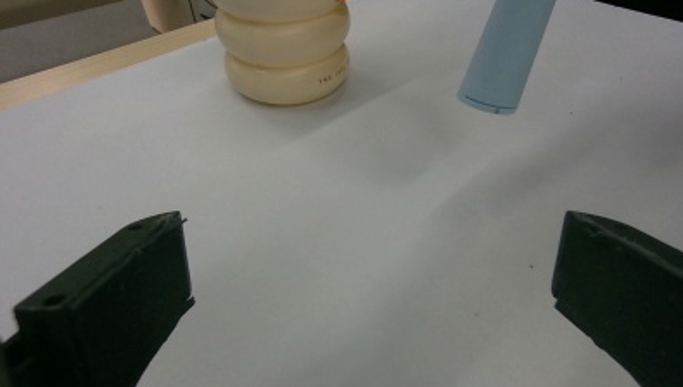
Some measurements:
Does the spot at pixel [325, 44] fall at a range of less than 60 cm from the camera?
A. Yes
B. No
A
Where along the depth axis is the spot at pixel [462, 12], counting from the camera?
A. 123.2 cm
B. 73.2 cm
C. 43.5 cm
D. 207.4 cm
C
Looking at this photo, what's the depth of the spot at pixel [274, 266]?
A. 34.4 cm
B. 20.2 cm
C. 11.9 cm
B
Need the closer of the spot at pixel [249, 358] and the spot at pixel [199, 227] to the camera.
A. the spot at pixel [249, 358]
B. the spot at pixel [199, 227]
A
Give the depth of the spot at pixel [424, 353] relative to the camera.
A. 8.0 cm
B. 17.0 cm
B
